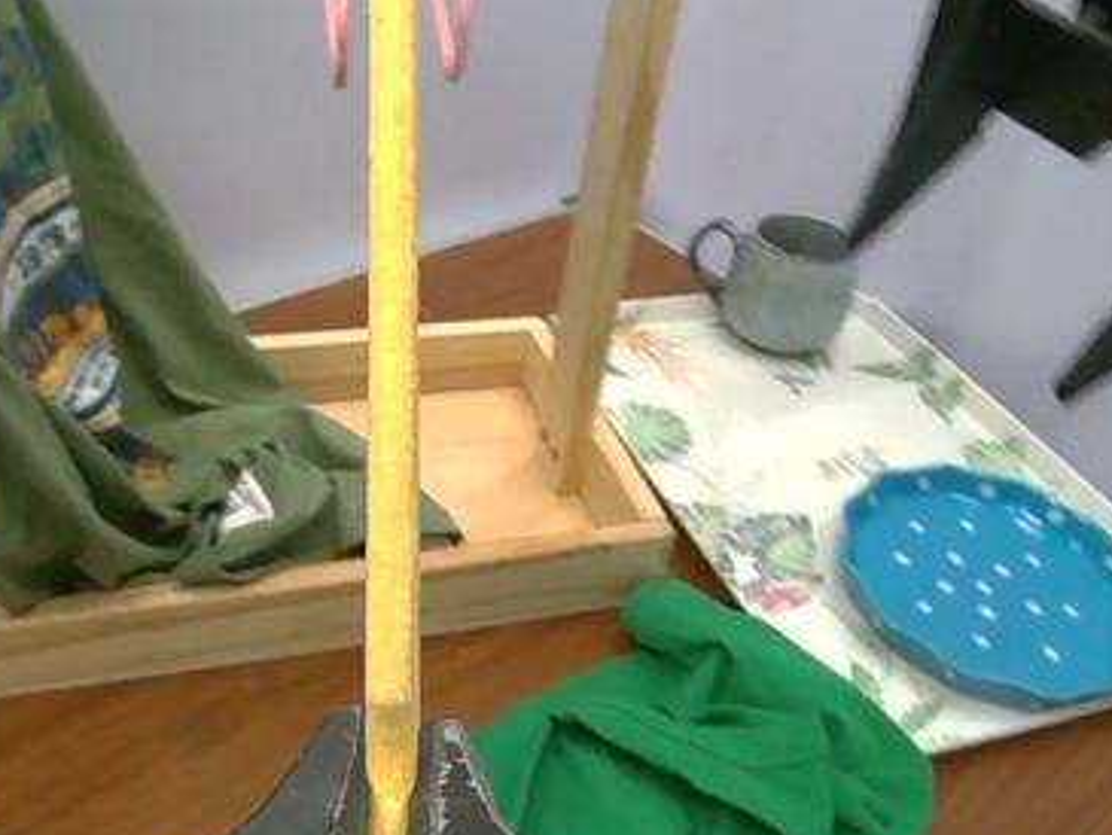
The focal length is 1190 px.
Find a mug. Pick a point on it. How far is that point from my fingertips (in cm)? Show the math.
Where the fingertips would meet: pixel (398, 736), depth ≈ 14.8 cm
Mug: pixel (787, 281), depth ≈ 87.0 cm
Ahead = object depth − fingertip depth = 87.0 − 14.8 = 72.2 cm
Right of the fingertips ≈ 24.5 cm
Down from the fingertips ≈ -21.4 cm
Straight-line distance = √(ahead² + right² + down²) = √(72.2² + 24.5² + (-21.4)²) = 79.2 cm
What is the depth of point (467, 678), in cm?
64.9
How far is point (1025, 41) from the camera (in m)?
0.393
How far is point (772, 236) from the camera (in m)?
0.918
